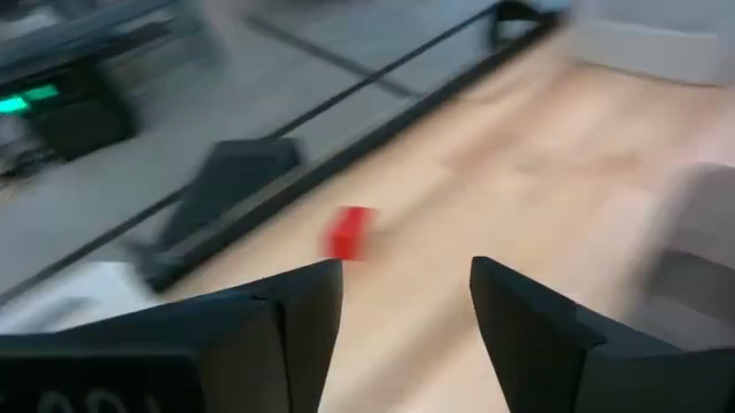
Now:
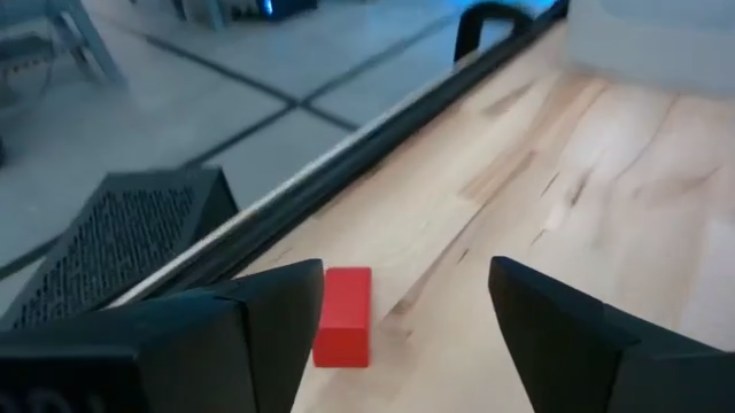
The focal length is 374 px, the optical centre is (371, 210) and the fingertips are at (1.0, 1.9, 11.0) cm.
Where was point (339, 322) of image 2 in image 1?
[339, 233]
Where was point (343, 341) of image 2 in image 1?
[341, 243]
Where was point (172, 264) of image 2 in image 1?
[243, 206]
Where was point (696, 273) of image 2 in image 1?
[588, 226]
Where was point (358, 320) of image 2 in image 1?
[352, 233]
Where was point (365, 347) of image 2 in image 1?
[354, 248]
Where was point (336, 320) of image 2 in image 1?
[338, 231]
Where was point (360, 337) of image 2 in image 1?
[350, 242]
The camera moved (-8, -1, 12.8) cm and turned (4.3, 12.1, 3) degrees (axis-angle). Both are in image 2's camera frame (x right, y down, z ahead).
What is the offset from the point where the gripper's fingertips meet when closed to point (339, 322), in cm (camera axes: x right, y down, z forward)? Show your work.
Same point in image 1: (339, 233)
Lens distortion: small
Corrected for the turn = (339, 233) rotated by (-4.3, -12.1, -3) degrees = (258, 267)
Shift in x = 258 − 339 = -81 px
Pixels from centre = 258 − 371 = -113 px
Depth = (focal length × move right − pixels from centre × move ahead) ÷ shift = (374 × (-8) − (-113) × 12.8) ÷ (-81) = (-2992 − (-1446.4)) ÷ (-81) = -1545.6 ÷ (-81) = 19.1 cm
Right of the camera = (x − centre x) × depth ÷ focal length = (339 − 371) × 19.1 ÷ 374 = -1.6 cm
Down from the camera = (y − centre y) × depth ÷ focal length = (322 − 210) × 19.1 ÷ 374 = 5.7 cm
Offset = (right, down, depth) − fingertips = (-1.6, 5.7, 19.1) − (1.0, 1.9, 11.0) = (-2.6, 3.8, 8.1) cm
Between the fingers? no
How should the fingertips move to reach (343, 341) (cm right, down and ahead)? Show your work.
Same point in image 1: (341, 243)
Lens distortion: small
Corrected for the turn = (341, 243) rotated by (-4.3, -12.1, -3) degrees = (261, 277)
Shift in x = 261 − 343 = -82 px
Pixels from centre = 261 − 371 = -110 px
Depth = (focal length × move right − pixels from centre × move ahead) ÷ shift = (374 × (-8) − (-110) × 12.8) ÷ (-82) = (-2992 − (-1408)) ÷ (-82) = -1584 ÷ (-82) = 19.3 cm
Right of the camera = (x − centre x) × depth ÷ focal length = (343 − 371) × 19.3 ÷ 374 = -1.4 cm
Down from the camera = (y − centre y) × depth ÷ focal length = (341 − 210) × 19.3 ÷ 374 = 6.8 cm
Offset = (right, down, depth) − fingertips = (-1.4, 6.8, 19.3) − (1.0, 1.9, 11.0) = (-2.4, 4.9, 8.3) cm
Between the fingers? no
